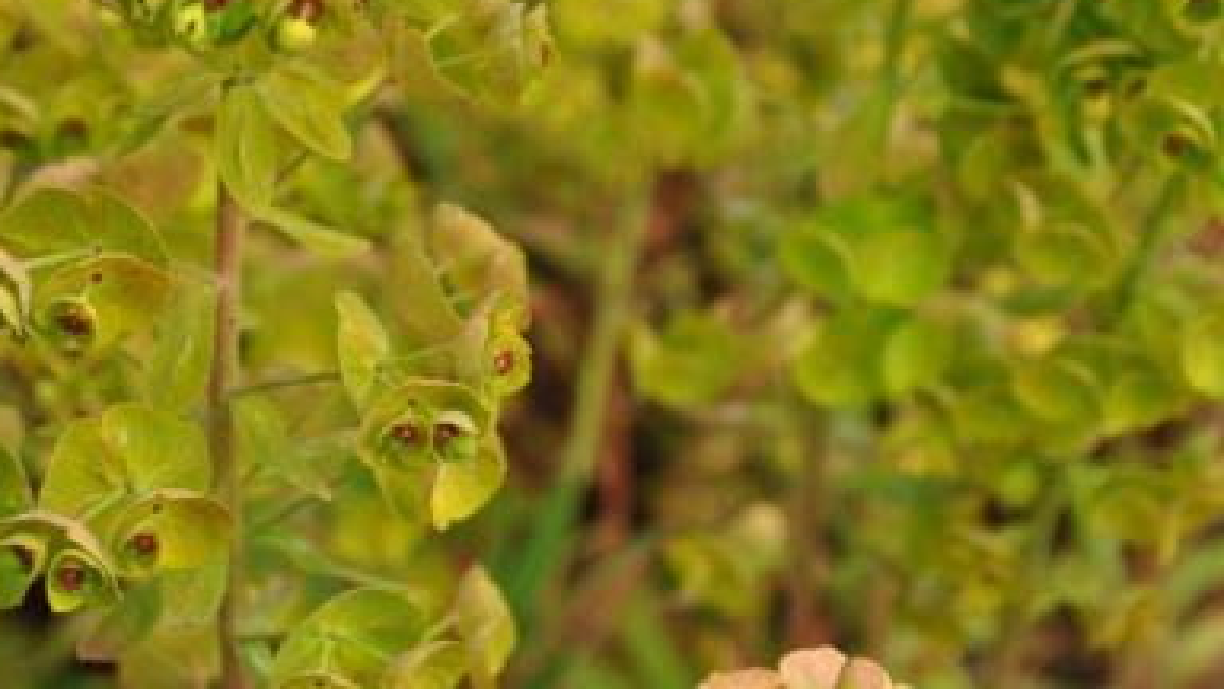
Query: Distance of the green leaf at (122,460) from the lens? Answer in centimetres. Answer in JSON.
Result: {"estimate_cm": 31}
